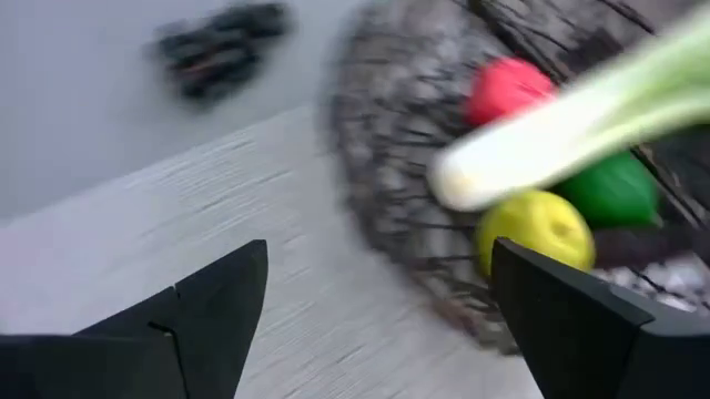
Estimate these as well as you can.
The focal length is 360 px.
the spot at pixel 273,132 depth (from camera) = 32.9 centimetres
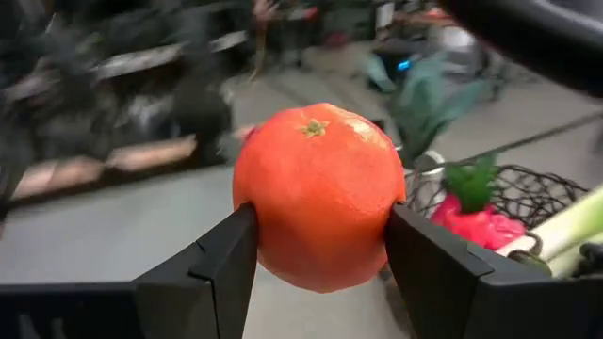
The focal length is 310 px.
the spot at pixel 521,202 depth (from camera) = 41.4 centimetres
